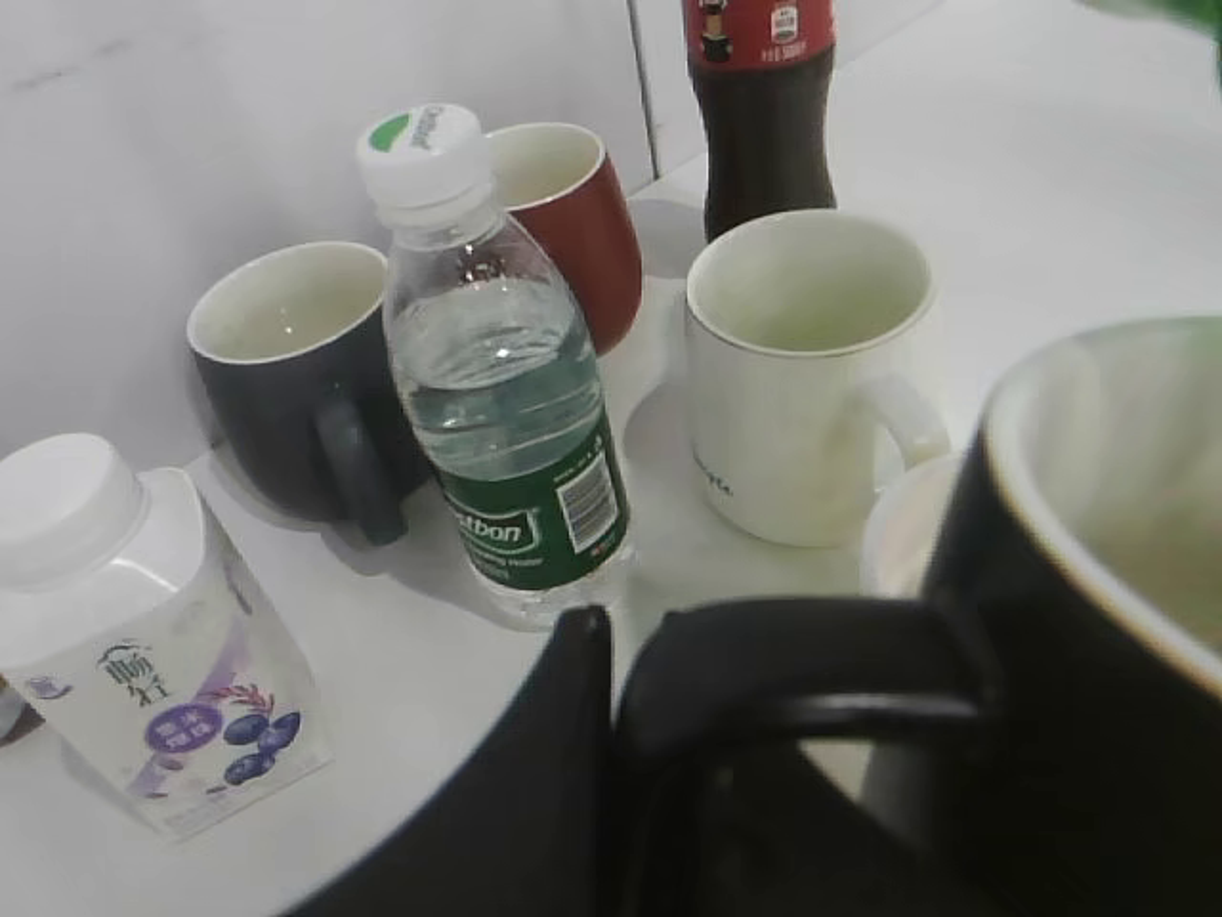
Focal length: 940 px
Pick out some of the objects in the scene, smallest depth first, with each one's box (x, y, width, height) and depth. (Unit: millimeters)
1. white yogurt bottle: [0, 434, 330, 403]; 240 mm
2. clear plastic water bottle: [357, 105, 273, 522]; 259 mm
3. white mug: [685, 210, 264, 336]; 360 mm
4. cola bottle: [684, 0, 150, 241]; 378 mm
5. black mug: [187, 241, 243, 303]; 382 mm
6. red mug: [489, 122, 154, 233]; 440 mm

